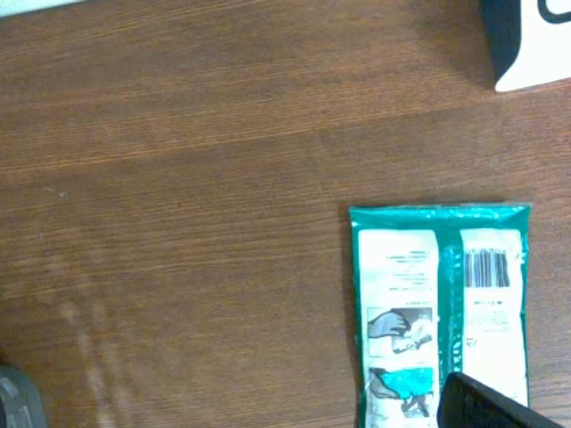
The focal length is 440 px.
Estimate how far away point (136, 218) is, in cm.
38.5
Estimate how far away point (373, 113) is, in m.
0.37
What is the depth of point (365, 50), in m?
0.38
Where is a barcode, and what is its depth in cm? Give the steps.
Location: (484, 260)
Edges: (465, 268), (506, 268)
Size in the image = 506 - 465 = 41 px
True size ≈ 3.2 cm
Distance from the camera = focal length · true size / size in the image = 440 · 3.2 / 41 = 34.3 cm
